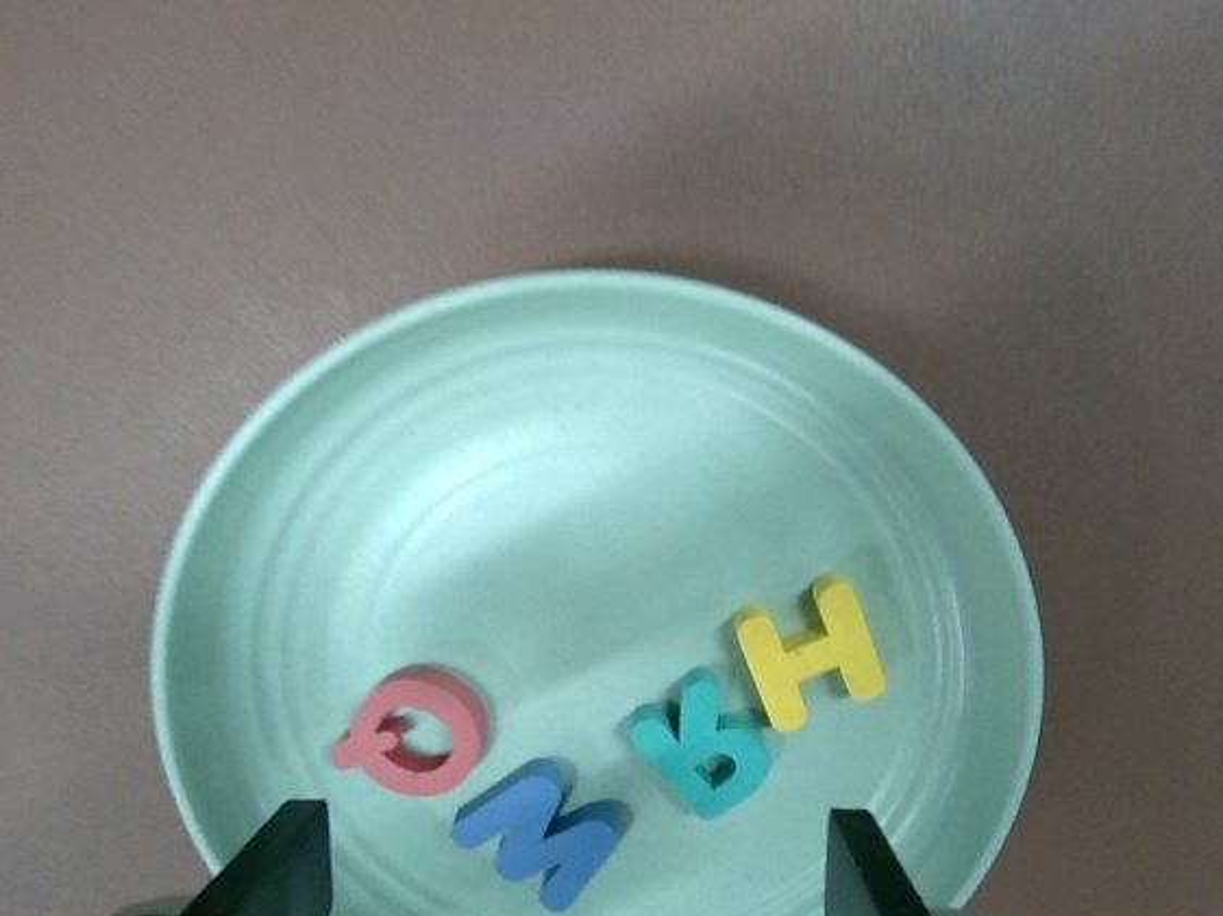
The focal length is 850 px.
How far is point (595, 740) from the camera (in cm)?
21.7
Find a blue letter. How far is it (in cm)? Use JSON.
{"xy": [571, 847], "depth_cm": 21.8}
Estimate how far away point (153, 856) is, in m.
0.23
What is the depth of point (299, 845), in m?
0.14
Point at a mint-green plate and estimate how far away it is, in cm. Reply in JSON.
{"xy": [532, 484], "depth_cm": 19.9}
